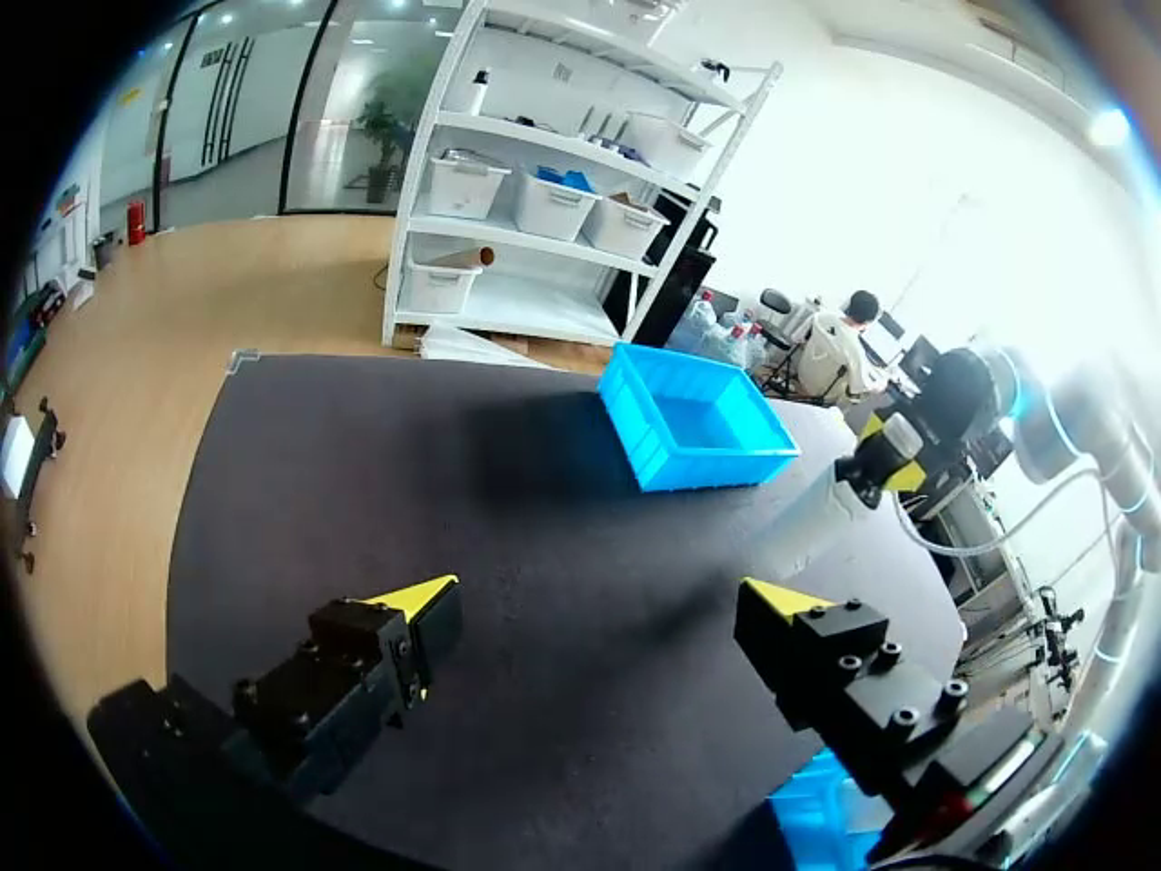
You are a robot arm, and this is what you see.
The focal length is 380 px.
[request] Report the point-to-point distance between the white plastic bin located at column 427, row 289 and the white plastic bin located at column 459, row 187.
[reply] Best guess: 42.7 cm.
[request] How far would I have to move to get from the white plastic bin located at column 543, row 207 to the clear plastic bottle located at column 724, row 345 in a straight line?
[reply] 108.2 cm
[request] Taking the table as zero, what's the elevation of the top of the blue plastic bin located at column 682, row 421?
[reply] Its top is 7.3 cm up.
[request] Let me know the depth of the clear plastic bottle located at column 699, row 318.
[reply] About 199.1 cm.
